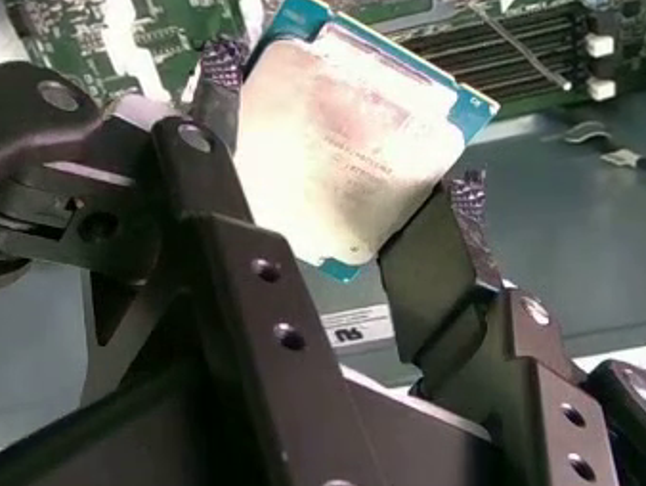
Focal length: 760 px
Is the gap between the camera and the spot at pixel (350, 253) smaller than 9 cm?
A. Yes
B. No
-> B
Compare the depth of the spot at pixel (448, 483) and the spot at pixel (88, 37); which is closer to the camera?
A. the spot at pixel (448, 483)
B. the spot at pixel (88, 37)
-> A
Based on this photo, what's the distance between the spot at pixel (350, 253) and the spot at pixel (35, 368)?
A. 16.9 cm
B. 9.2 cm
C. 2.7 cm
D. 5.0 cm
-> A
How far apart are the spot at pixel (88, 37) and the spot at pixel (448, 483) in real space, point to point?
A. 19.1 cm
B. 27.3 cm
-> B
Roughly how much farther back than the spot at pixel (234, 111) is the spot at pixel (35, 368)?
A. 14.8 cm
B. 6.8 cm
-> A
